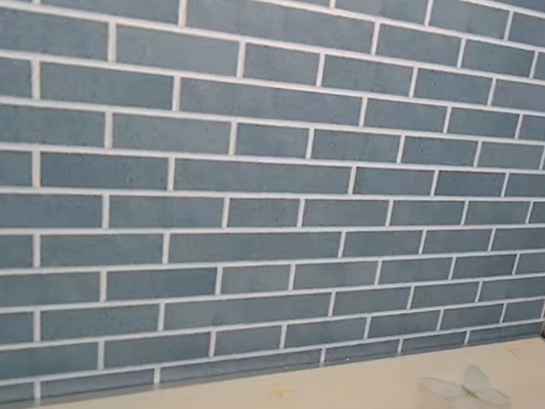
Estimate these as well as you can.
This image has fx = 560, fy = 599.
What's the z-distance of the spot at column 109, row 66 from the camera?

Roughly 561 millimeters.

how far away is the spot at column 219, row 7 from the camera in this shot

Roughly 577 millimeters.

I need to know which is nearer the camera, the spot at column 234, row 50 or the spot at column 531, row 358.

The spot at column 234, row 50.

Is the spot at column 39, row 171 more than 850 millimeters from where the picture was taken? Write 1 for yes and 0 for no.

0

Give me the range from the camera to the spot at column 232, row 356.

Roughly 723 millimeters.

